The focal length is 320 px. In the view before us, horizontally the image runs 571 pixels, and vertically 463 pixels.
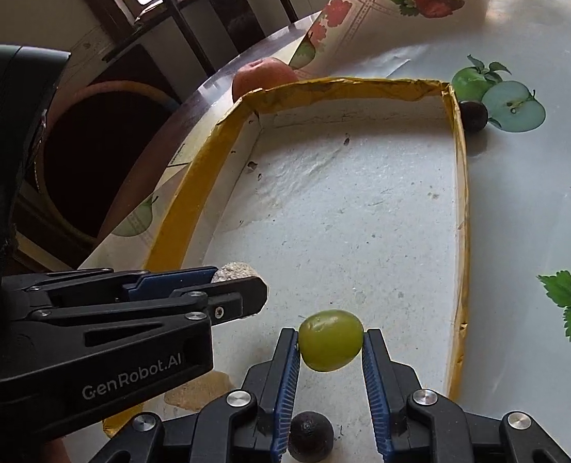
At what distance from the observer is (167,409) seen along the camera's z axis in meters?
0.185

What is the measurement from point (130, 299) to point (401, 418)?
0.437ft

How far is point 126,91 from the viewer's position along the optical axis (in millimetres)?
1052

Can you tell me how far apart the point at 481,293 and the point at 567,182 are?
114mm

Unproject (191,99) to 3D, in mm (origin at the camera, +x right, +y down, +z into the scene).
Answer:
(-179, -246, 540)

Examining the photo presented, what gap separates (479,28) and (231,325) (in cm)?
37.1

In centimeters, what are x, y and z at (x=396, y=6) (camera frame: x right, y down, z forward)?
(12.1, -27.6, 29.7)

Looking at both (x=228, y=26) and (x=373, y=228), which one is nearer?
(x=373, y=228)

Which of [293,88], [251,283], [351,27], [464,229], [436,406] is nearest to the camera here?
[436,406]

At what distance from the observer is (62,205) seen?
1256 mm

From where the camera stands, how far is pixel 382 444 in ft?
0.208

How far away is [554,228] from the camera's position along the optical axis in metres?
0.149

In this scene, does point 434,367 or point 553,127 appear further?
point 553,127

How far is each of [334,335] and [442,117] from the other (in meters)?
0.202

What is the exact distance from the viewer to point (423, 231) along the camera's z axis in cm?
18.4

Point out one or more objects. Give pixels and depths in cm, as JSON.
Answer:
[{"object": "green grape", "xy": [331, 340], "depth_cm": 11.0}]

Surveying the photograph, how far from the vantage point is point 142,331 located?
0.270 ft

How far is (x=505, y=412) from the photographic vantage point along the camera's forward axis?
11.2 cm
